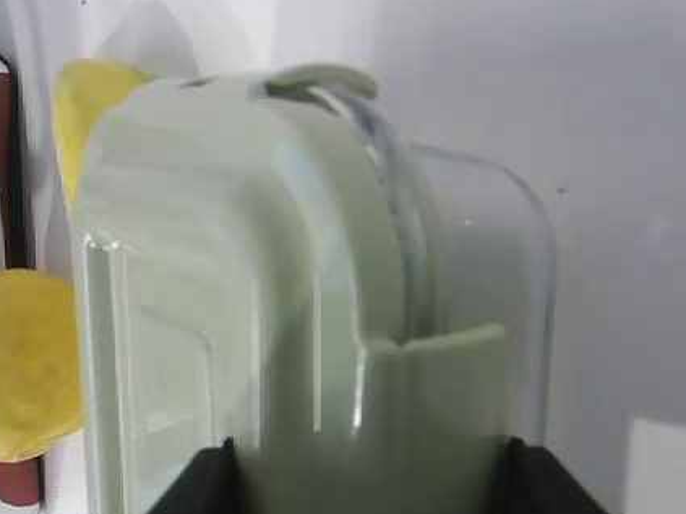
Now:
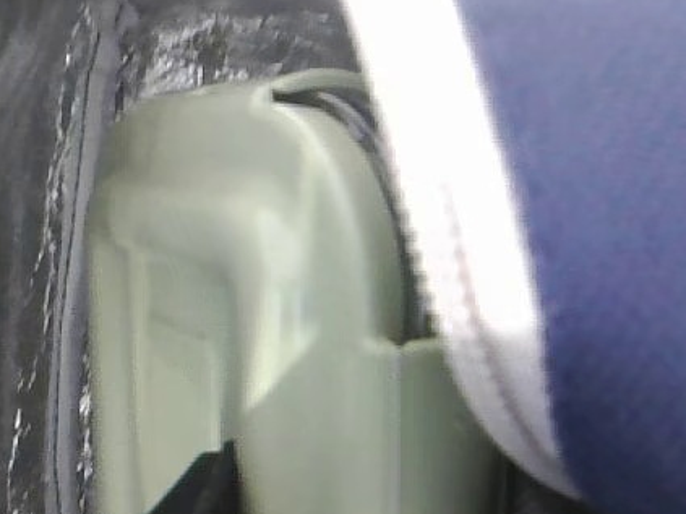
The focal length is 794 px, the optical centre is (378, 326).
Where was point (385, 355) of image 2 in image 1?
moved
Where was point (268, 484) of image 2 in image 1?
moved
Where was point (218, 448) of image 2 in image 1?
moved
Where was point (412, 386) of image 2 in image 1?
moved
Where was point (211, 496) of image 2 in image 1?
on the gripper
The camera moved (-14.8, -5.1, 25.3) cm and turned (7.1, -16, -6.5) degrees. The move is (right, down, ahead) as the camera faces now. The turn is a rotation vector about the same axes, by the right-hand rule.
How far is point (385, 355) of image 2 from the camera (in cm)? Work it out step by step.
Same point in image 1: it moved, so can't triangulate
Estimated depth ≈ 9.1 cm
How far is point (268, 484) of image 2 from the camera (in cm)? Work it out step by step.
Same point in image 1: it moved, so can't triangulate
Estimated depth ≈ 10.5 cm
